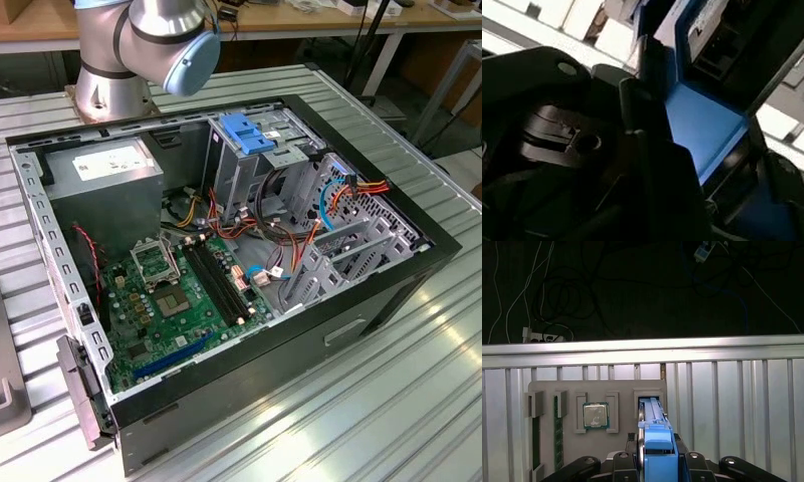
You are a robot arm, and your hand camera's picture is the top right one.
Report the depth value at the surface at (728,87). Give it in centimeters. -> About 12.9 centimeters from the camera.
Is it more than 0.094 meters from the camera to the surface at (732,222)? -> yes
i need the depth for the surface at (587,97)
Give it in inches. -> The surface at (587,97) sits about 4.5 inches away.
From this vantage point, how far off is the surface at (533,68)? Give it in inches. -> 4.1 inches, roughly.
